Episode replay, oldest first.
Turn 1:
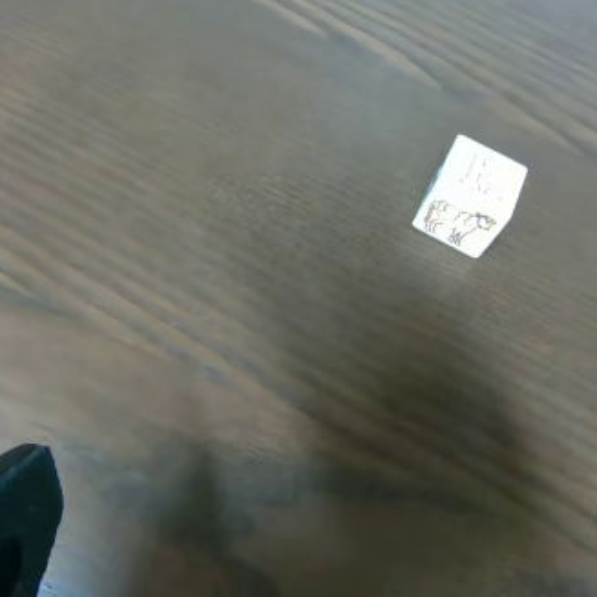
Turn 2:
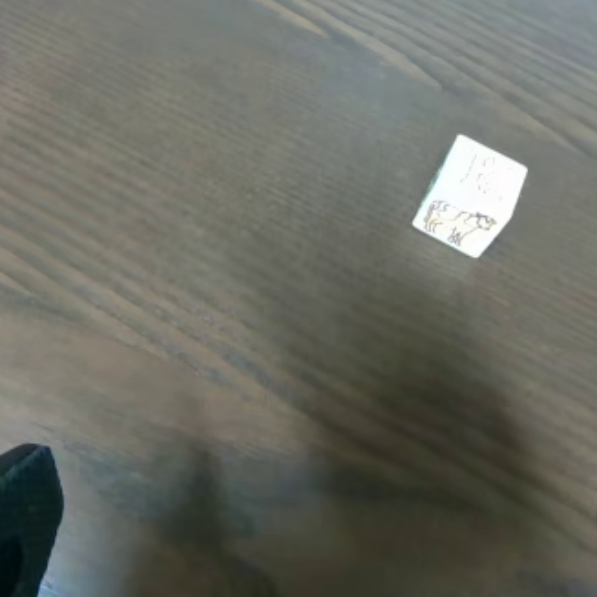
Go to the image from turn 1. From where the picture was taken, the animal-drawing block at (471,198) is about 9 inches away.
